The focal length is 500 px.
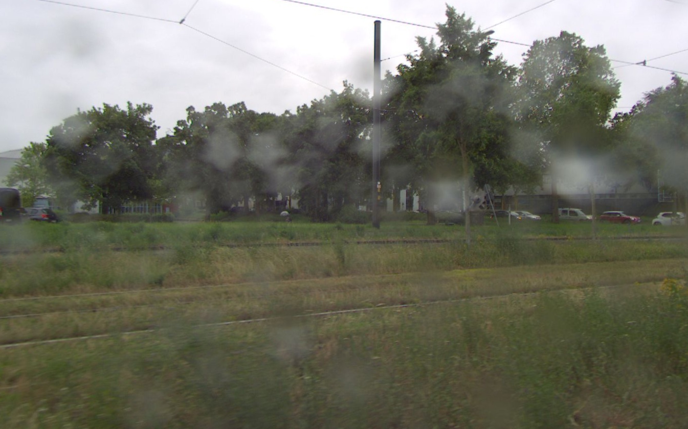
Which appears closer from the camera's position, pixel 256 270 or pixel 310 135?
pixel 256 270

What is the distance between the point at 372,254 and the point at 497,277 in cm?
341

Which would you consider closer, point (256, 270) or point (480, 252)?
point (256, 270)

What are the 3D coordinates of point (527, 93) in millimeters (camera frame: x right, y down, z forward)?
(18082, -11648, 51417)

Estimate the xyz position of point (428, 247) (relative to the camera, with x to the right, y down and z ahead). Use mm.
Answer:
(2223, 856, 13700)

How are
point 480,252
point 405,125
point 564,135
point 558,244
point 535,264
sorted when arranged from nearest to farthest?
point 535,264, point 480,252, point 558,244, point 564,135, point 405,125

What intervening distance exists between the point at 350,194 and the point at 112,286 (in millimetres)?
56393

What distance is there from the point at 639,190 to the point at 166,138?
71.1 meters

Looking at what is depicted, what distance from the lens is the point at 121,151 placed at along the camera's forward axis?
37455 millimetres

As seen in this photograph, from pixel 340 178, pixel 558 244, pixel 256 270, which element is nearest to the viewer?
pixel 256 270

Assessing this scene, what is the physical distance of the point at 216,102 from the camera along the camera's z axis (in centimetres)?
3858

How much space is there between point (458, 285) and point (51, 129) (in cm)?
3752

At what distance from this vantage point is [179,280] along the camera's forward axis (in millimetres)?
9751

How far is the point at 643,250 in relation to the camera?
17.3 metres

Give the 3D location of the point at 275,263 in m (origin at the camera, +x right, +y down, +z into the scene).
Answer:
(-1.62, 1.11, 11.82)

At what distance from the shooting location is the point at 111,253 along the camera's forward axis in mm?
10755

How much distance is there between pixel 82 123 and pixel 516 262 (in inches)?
1379

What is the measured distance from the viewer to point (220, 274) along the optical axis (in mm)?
10454

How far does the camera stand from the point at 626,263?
12.8 metres

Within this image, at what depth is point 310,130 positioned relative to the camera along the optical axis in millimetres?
38225

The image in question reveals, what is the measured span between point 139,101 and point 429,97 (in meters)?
30.1

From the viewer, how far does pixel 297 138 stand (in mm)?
38978

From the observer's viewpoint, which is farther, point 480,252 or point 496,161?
point 496,161
